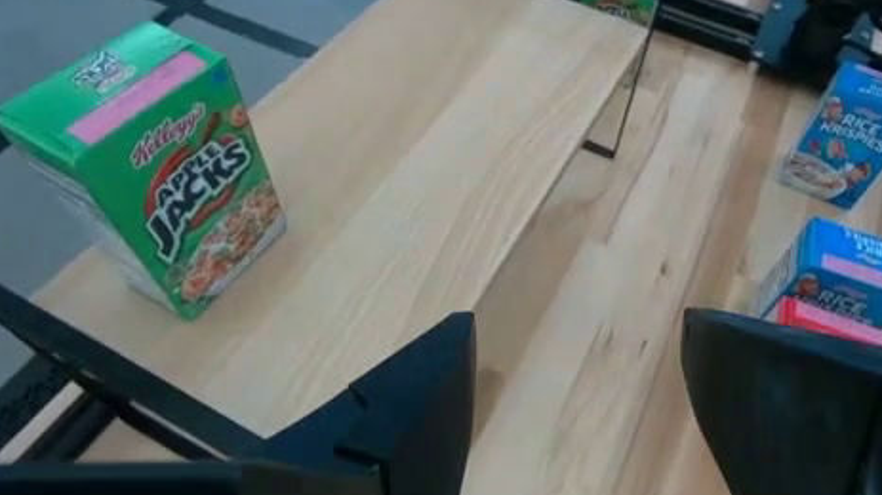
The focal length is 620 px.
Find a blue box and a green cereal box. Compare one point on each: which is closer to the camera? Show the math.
Blue box: pixel (865, 120), depth: about 53.0 cm
Green cereal box: pixel (132, 130), depth: about 22.4 cm
Depths: 22.4 < 53.0
Closer to the camera: green cereal box
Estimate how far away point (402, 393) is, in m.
0.073
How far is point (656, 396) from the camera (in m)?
0.469
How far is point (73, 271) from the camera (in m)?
0.314
